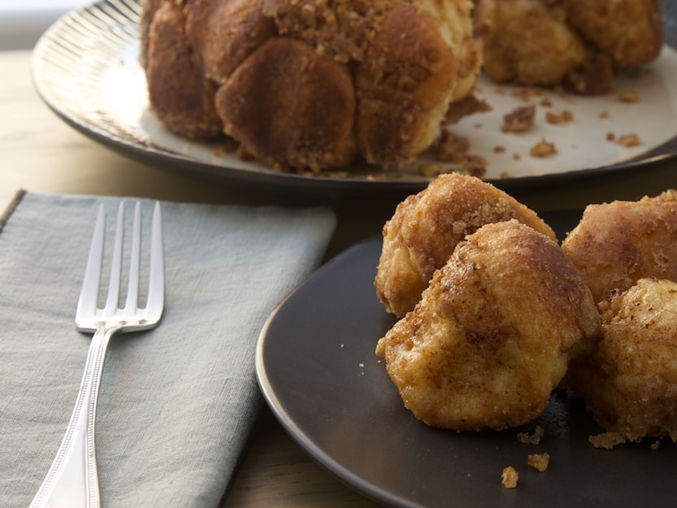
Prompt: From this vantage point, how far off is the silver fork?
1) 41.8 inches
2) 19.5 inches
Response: 2)

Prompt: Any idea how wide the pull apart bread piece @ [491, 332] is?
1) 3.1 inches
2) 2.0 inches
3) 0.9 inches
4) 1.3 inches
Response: 2)

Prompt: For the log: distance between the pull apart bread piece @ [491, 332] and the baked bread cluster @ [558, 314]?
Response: 0.9 inches

